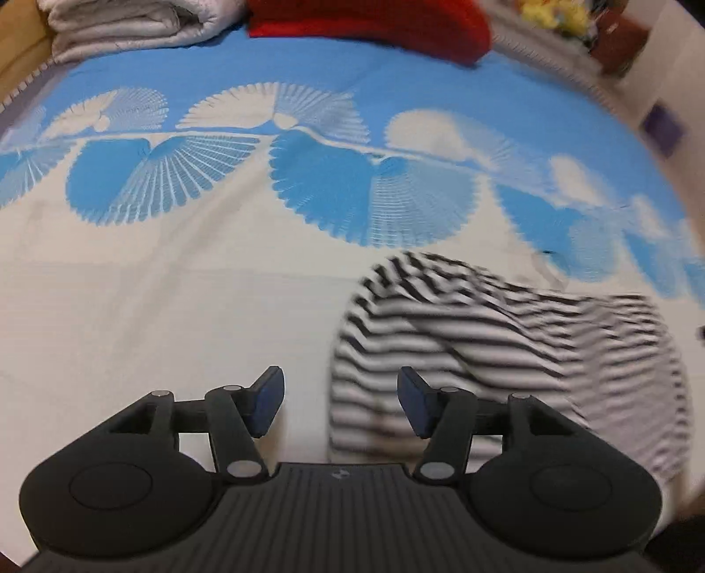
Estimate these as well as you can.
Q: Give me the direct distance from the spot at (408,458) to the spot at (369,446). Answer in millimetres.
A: 28 millimetres
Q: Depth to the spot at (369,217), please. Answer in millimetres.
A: 297 millimetres
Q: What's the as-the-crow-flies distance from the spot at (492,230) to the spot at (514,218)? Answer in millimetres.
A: 46 millimetres
